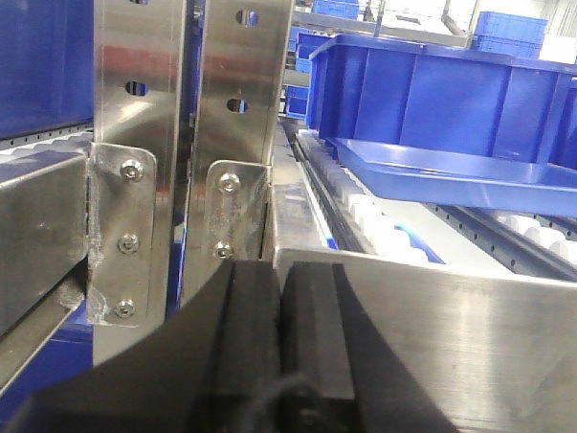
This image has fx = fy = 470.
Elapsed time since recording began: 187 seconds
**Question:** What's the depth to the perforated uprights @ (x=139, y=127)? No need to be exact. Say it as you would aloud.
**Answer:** twenty-six centimetres

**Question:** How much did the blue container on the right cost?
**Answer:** Can't tell from the photo

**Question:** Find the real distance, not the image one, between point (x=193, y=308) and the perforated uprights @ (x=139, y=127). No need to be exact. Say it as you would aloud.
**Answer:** nineteen centimetres

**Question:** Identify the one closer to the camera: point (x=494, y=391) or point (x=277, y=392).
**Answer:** point (x=277, y=392)

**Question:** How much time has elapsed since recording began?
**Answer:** 187 seconds have elapsed since recording began.

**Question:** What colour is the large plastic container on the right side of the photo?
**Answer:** Blue

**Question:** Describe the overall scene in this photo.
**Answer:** The photo shows a metal work area that looks like part of a conveyor, with upright plates that have holes and bolts. Blue plastic containers sit on the right, and more blue crates are stacked in the background. The dark, blurry shape of a gripper is visible at the bottom.

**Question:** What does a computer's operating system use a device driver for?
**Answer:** It uses a device driver to communicate with and control a piece of hardware.

